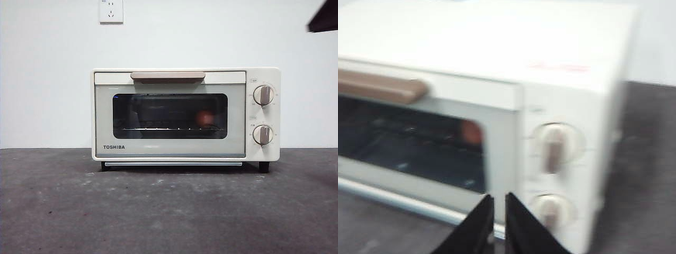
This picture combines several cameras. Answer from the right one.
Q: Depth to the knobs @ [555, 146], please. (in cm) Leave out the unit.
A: 25.5
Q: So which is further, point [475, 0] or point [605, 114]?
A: point [475, 0]
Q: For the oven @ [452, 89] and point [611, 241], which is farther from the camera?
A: point [611, 241]
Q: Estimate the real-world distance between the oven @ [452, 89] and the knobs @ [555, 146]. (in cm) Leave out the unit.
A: 9.7
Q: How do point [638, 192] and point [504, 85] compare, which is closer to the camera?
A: point [504, 85]
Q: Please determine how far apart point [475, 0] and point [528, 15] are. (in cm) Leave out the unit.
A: 9.7
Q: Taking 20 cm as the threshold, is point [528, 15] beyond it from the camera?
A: Yes
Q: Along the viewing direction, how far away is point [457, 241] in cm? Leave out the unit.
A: 8.8
